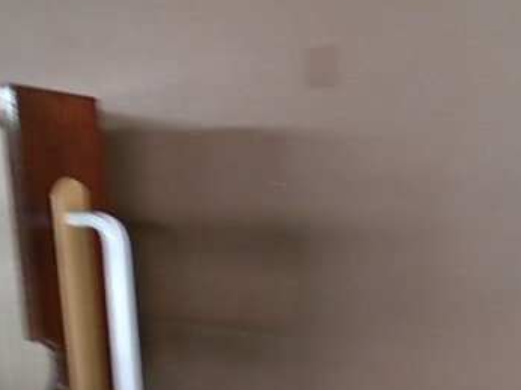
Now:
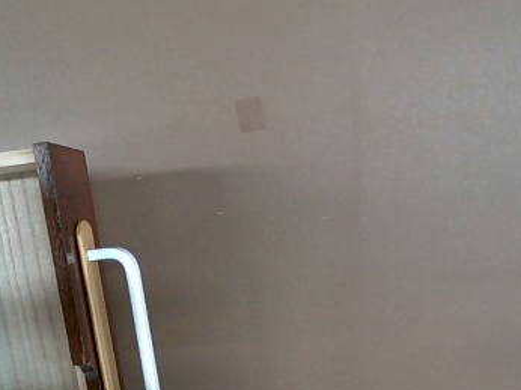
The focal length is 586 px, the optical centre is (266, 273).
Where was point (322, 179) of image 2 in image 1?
[402, 156]
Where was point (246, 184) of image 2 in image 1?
[308, 152]
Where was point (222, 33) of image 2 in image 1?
out of view
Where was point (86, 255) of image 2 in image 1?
[64, 218]
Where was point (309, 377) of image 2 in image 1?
out of view
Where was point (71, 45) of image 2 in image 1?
out of view
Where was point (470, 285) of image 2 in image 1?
out of view
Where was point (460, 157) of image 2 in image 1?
out of view
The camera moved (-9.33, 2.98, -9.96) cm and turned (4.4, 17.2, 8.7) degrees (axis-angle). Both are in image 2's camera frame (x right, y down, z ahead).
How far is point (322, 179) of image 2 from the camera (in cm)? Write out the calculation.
In image 1: (402, 156)
Lens distortion: small
With the camera's turn undone = (402, 156) rotated by (-4.4, -17.2, -8.7) degrees = (208, 199)
Disparity in x = 208 - 322 = -114 px
Pixels from centre = 208 - 266 = -58 px
Depth = (focal length * move right - pixels from centre * move ahead) / disparity = (586 * (-9.33) - (-58) * (-9.96)) / (-114) = (-5467.38 - 577.68) / (-114) = -6045.06 / (-114) = 53.0 cm
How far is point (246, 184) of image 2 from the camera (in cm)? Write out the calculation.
In image 1: (308, 152)
Lens distortion: small
With the camera's turn undone = (308, 152) rotated by (-4.4, -17.2, -8.7) degrees = (115, 204)
Disparity in x = 115 - 246 = -131 px
Pixels from centre = 115 - 266 = -151 px
Depth = (focal length * move right - pixels from centre * move ahead) / disparity = (586 * (-9.33) - (-151) * (-9.96)) / (-131) = (-5467.38 - 1503.96) / (-131) = -6971.34 / (-131) = 53.2 cm
